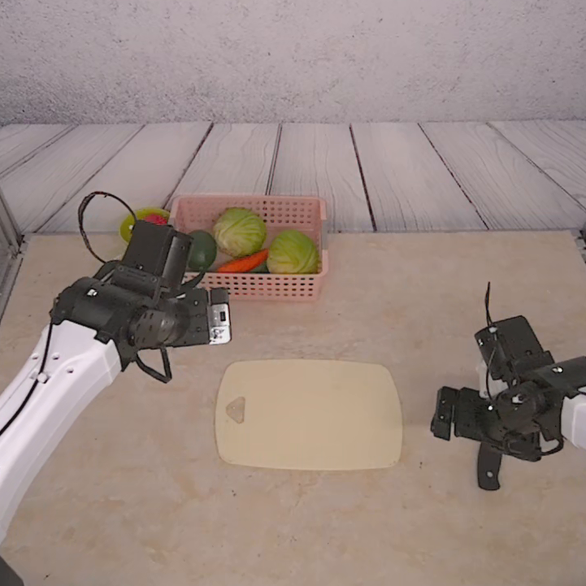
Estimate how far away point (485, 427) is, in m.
0.761
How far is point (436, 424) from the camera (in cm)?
80.6
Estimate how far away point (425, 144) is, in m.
1.112
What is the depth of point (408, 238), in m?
1.242
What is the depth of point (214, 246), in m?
1.172
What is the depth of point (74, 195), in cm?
120.1
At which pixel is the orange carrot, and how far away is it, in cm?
(245, 262), 115.3 cm
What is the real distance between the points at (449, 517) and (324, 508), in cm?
17.9
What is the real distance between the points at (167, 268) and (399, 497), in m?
0.518
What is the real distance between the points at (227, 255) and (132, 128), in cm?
28.8
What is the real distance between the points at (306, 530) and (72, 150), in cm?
76.1
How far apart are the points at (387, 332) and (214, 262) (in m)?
0.347
